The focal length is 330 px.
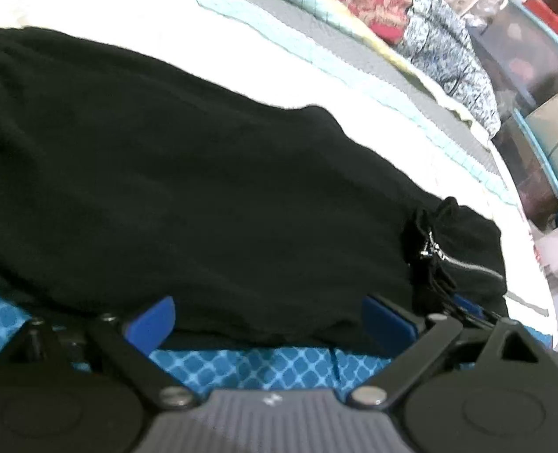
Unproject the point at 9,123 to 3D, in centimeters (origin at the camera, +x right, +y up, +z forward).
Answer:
(-14.2, 5.4, 12.3)

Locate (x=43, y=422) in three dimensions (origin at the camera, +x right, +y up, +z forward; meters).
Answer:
(-0.046, -0.039, 0.043)

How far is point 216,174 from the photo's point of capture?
0.22 metres

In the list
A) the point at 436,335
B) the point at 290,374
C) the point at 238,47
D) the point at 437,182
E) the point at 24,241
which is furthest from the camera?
the point at 437,182

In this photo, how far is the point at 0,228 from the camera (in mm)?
115

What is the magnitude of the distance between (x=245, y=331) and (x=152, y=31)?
11.84 inches

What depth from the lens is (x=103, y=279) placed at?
14.3cm

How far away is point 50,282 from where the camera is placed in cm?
12.7

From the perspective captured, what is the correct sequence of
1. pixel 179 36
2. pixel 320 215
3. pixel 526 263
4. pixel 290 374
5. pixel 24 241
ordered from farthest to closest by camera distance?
pixel 526 263, pixel 179 36, pixel 320 215, pixel 290 374, pixel 24 241

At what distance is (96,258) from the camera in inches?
5.66

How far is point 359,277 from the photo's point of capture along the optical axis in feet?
0.83

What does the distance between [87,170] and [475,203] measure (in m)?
0.60

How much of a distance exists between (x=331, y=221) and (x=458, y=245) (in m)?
0.21

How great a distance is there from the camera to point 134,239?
157mm

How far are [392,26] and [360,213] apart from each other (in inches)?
23.92

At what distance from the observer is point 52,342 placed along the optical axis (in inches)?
2.97

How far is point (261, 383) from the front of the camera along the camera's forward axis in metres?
0.18

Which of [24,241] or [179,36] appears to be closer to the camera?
[24,241]

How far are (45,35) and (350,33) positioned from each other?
1.848 ft

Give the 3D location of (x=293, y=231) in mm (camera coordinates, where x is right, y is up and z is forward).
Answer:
(10, -3, 236)

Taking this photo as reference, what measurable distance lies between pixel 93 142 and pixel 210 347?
0.14m

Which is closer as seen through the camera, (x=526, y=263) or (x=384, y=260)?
(x=384, y=260)

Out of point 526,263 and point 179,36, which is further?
point 526,263
